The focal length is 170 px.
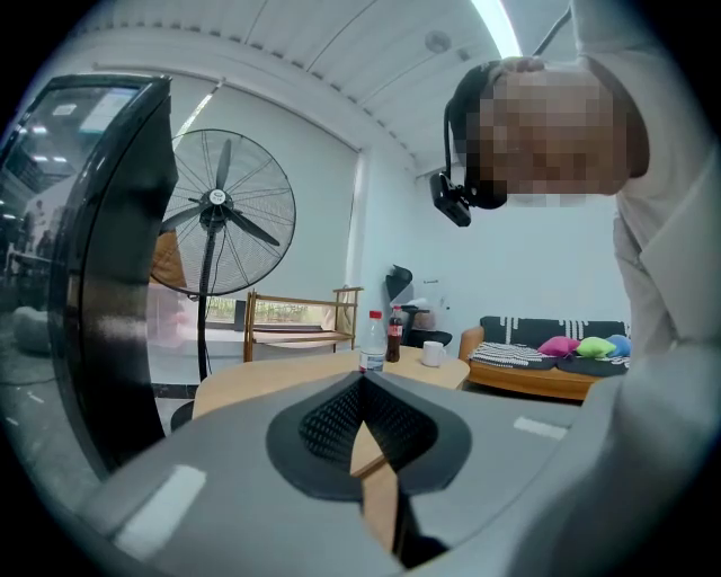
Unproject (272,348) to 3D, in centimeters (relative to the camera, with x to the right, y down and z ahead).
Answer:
(-60.5, 39.7, 100.5)

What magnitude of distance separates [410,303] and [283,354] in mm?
1114

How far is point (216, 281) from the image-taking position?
0.595m

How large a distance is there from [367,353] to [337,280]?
1293mm

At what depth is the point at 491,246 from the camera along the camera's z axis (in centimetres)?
164.5

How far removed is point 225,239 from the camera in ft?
2.032

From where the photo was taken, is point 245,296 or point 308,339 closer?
point 308,339

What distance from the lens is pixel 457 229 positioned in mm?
1939

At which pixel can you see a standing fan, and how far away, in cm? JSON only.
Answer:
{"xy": [217, 214], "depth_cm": 54.4}

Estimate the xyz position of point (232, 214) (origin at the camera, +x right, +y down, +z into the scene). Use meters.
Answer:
(-0.571, -0.322, 0.596)

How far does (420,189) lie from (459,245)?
1.115 metres

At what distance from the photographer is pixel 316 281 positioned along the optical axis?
148.5 cm

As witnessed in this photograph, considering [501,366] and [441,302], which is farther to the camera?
[441,302]

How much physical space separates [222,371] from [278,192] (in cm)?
81.4

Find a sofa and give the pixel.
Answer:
(546, 364)

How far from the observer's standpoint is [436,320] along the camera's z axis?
147.5cm

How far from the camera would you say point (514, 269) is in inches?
57.62

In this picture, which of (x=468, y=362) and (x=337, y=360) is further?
(x=468, y=362)

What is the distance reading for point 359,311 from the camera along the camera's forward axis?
157.6 centimetres
